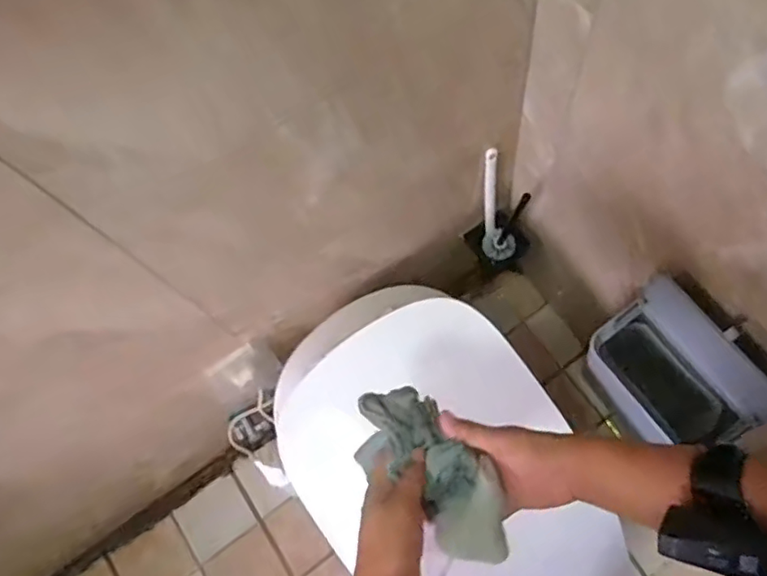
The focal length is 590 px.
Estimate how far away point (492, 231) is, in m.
1.151
